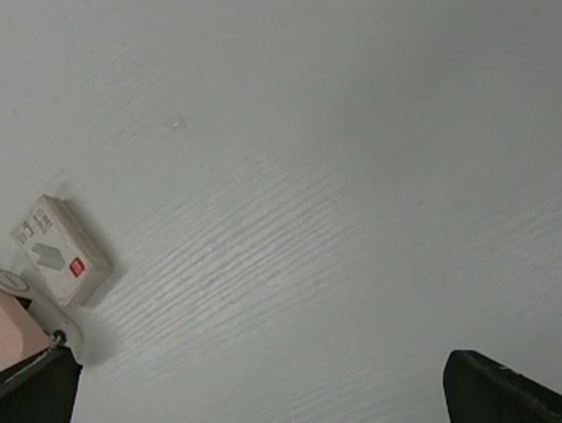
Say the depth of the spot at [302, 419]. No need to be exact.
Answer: roughly 28 cm
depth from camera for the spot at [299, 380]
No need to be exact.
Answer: roughly 28 cm
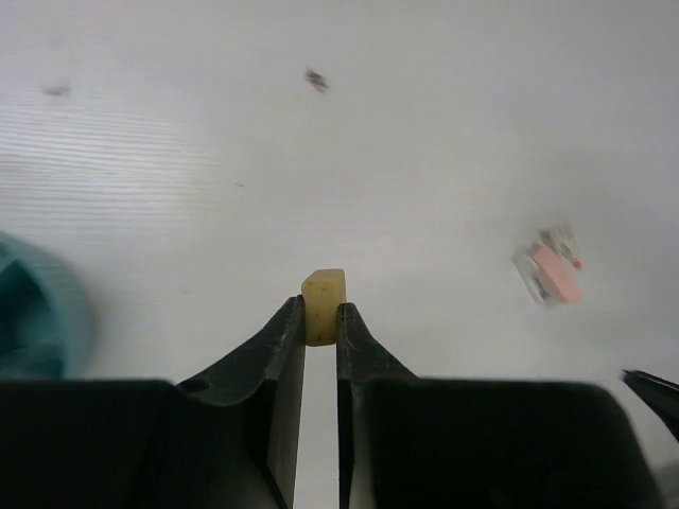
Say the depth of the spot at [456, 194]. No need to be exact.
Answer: roughly 41 cm
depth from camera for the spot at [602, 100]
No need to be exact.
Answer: roughly 48 cm
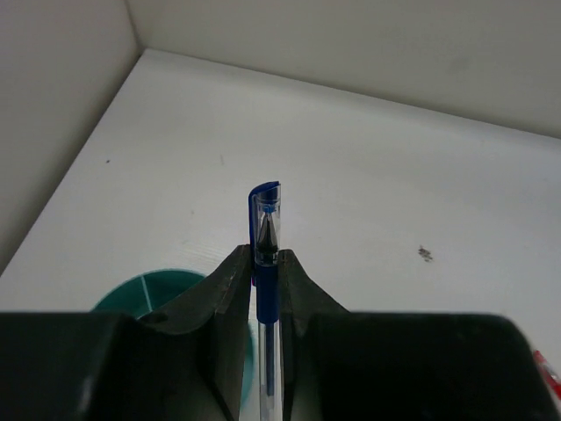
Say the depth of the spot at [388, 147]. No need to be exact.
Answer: roughly 52 cm
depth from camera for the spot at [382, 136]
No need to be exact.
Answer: roughly 52 cm
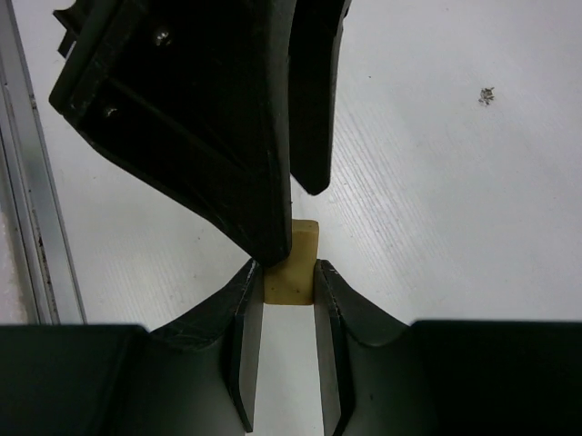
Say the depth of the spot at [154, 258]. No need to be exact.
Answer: roughly 33 cm
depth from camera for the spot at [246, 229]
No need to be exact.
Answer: roughly 13 cm
